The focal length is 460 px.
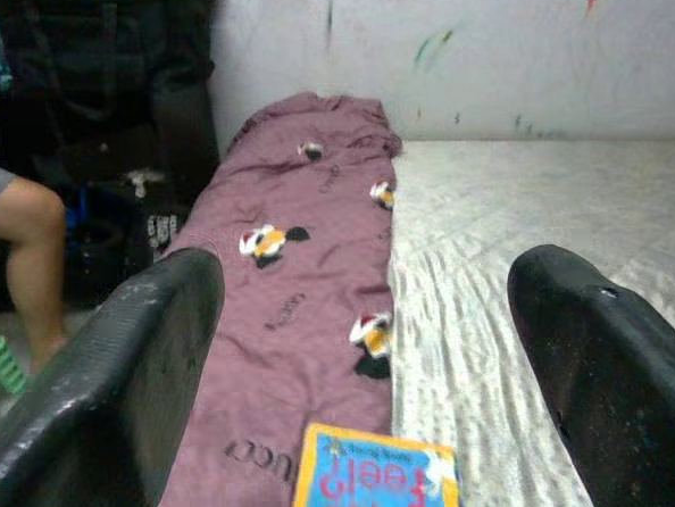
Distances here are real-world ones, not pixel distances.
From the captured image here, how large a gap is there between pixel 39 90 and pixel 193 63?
14.20 inches

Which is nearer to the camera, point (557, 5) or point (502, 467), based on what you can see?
point (502, 467)

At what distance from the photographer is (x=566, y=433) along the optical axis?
83mm

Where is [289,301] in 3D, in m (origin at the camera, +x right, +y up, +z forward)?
(-0.076, -0.076, 0.727)

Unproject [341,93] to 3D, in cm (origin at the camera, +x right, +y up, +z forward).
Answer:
(1.1, 48.4, 140.3)

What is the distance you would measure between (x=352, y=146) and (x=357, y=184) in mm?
202

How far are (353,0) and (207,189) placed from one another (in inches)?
26.72

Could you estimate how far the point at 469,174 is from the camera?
1.19 m

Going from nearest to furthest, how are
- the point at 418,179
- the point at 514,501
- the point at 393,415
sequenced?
1. the point at 514,501
2. the point at 393,415
3. the point at 418,179

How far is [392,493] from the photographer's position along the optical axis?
0.45m

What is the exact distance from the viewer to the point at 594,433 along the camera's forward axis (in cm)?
7.3

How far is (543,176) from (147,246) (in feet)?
3.43

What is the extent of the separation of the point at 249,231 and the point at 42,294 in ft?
1.64

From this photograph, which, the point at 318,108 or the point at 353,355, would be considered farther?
the point at 318,108

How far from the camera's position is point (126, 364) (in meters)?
0.06

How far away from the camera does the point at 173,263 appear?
87 millimetres

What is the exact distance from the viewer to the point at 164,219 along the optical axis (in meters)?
1.24

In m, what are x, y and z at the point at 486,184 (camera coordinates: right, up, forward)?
(0.361, 0.166, 1.124)

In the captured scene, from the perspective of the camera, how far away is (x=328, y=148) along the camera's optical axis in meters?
1.23

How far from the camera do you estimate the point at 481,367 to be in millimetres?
618

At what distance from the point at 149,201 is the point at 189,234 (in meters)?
0.39

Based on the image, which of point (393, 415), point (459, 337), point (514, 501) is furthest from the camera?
point (459, 337)
